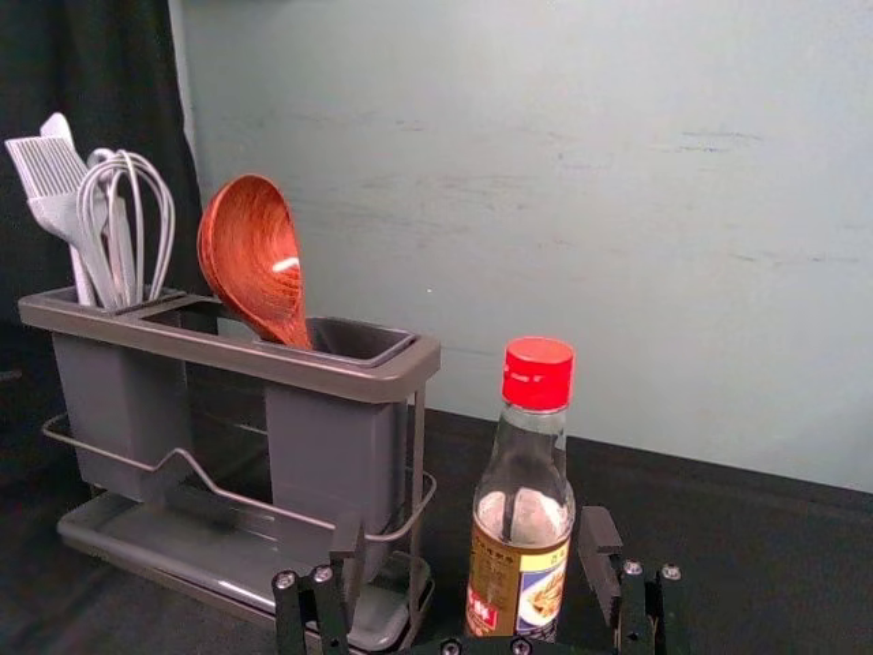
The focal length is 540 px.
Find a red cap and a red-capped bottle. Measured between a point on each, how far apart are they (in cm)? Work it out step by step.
Red cap: pixel (538, 369), depth ≈ 20.8 cm
Red-capped bottle: pixel (523, 504), depth ≈ 22.1 cm
Offset in the image plane ≈ 5.7 cm
Depth offset = 22.1 − 20.8 = 1.3 cm
Distance = √(offset in the image plane² + depth offset²) = √(5.7² + 1.3²) = 5.8 cm
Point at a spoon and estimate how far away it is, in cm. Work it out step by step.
Pixel: (247, 239)
Edge pixels: (236, 179), (262, 338)
Size in pixels = √((262 − 236)² + (338 − 179)²) = 161 px
True size ≈ 7.1 cm
Distance from the camera = focal length × true size / size in pixels = 540 × 7.1 / 161 = 23.8 cm
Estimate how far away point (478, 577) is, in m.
0.244
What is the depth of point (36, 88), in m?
0.724
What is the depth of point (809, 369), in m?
0.693
